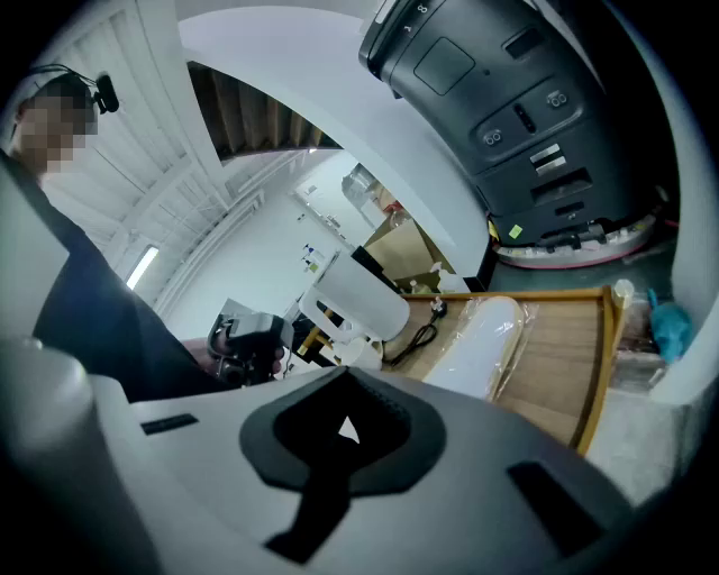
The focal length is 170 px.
Query: Depth estimate for the surface at (247, 279), please. Give it in meters. No need to be exact.
Result: 2.7 metres
Query: What is the distance between the camera and the surface at (258, 234), in meters? No need to be exact.
Result: 2.9 metres
Query: Is the surface at (456, 199) nearer to the point the photo was taken from than the surface at (337, 212)?
Result: Yes
Query: What depth does the camera see the surface at (238, 284) at, in meters? No need to be exact.
Result: 2.7 metres
